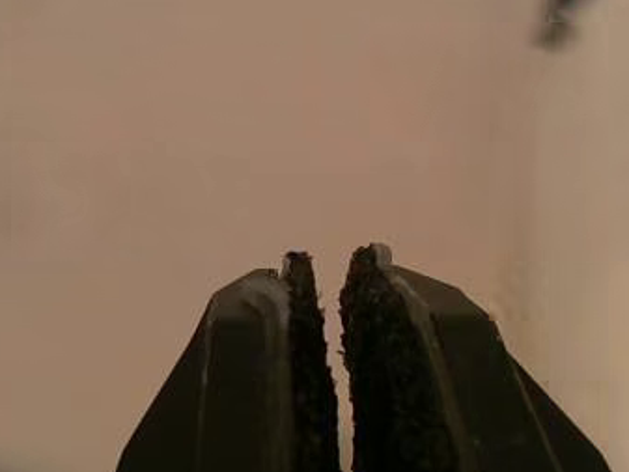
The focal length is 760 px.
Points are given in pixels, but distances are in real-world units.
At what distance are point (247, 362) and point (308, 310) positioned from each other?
1.5 cm

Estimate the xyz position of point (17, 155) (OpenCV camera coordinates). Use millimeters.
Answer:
(-120, -32, 295)

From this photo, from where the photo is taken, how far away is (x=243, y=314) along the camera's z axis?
80 mm

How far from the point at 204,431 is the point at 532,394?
0.102ft

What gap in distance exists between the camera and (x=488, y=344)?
7.6 cm

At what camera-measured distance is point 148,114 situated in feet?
0.99

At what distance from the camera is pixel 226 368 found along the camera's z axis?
0.237ft

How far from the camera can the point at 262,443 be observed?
6.4cm

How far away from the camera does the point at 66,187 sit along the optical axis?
286mm

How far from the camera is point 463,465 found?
64 millimetres

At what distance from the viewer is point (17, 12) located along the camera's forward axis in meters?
0.33

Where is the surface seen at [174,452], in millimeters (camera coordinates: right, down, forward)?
(-13, 19, 67)

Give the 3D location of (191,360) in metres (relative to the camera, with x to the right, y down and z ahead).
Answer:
(-0.013, 0.013, 0.077)

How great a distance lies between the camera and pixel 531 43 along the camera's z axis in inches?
12.06
